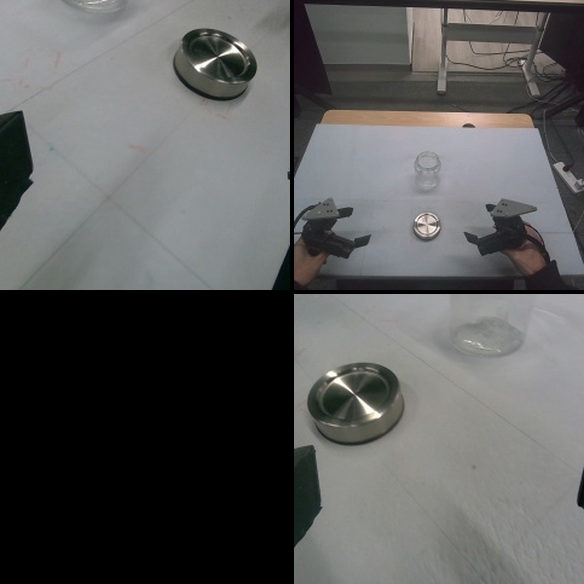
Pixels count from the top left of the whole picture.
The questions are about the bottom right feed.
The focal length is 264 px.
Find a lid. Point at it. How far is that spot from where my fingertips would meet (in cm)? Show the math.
Where the fingertips would meet: at (445, 454), depth ≈ 11.2 cm
Lid: at (356, 402), depth ≈ 19.7 cm
Ahead = object depth - fingertip depth = 19.7 - 11.2 = 8.5 cm
Right of the fingertips ≈ -6.0 cm
Down from the fingertips ≈ -3.4 cm
Total distance = sqrt(ahead^2 + right^2 + down^2) = sqrt(8.5^2 + (-6.0)^2 + (-3.4)^2) = 10.9 cm
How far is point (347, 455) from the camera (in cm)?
19.0
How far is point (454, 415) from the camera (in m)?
0.207
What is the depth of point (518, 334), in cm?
26.0
